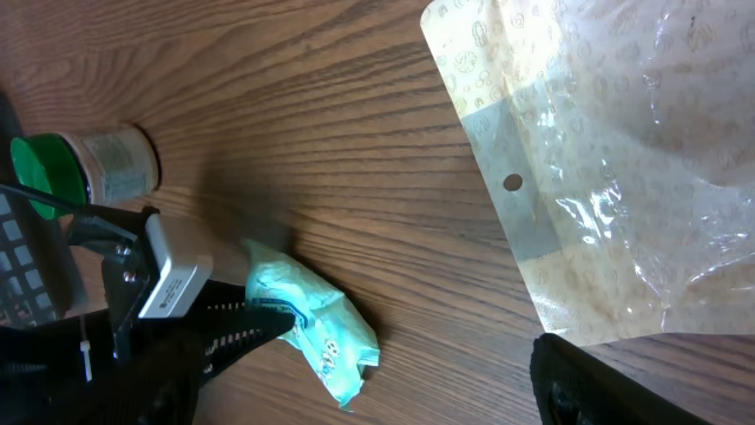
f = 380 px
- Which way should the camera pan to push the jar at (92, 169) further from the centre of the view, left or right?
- right
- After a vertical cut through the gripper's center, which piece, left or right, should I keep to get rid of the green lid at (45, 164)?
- right
